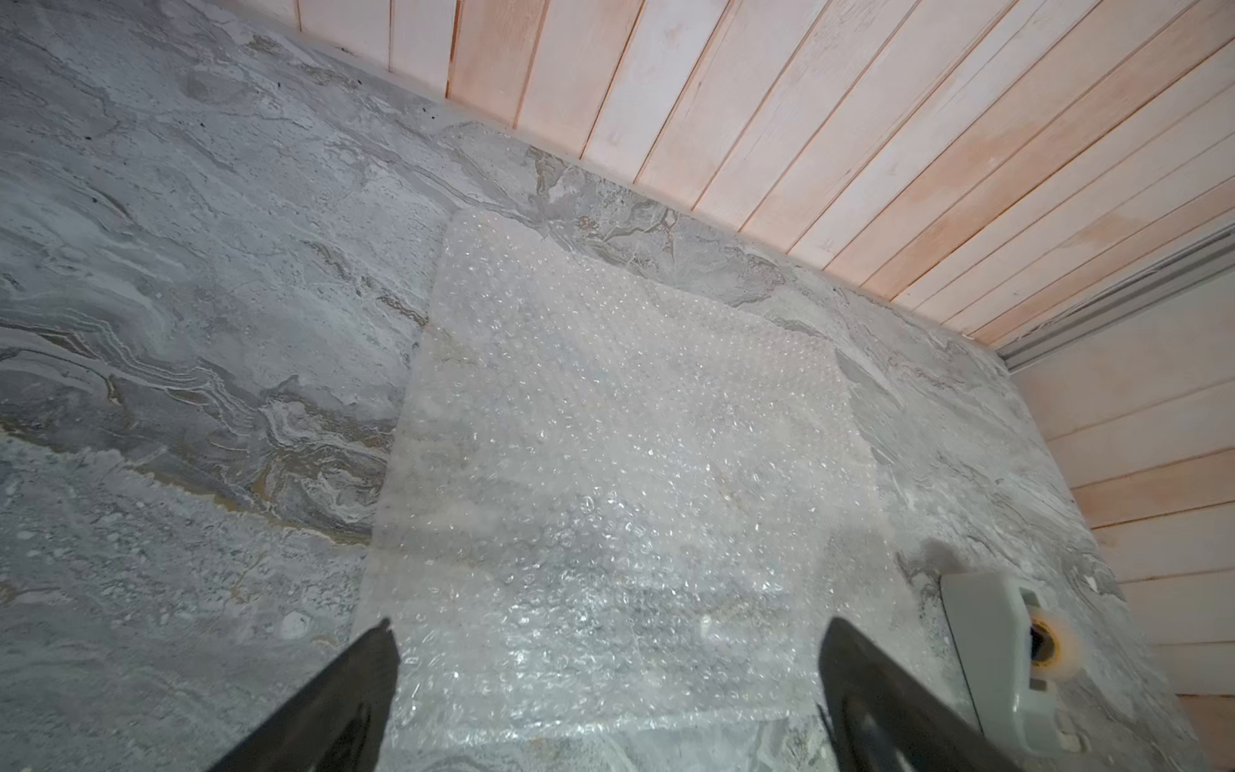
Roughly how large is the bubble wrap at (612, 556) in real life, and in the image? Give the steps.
Physical size ≈ 30.7 cm
Opposite edges: (569, 733), (679, 292)
Size in pixels = √((679 − 569)² + (733 − 292)²) = 455 px
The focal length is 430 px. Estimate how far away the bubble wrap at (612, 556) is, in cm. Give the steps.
Distance from the camera = focal length × physical size / size in pixels = 430 × 30.7 / 455 = 29.0 cm
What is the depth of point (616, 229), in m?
0.393
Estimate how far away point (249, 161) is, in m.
0.269
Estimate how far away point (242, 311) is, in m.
0.229
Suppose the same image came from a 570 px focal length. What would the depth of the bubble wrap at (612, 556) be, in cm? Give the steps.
Distance from the camera = focal length × physical size / size in pixels = 570 × 30.7 / 455 = 38.5 cm
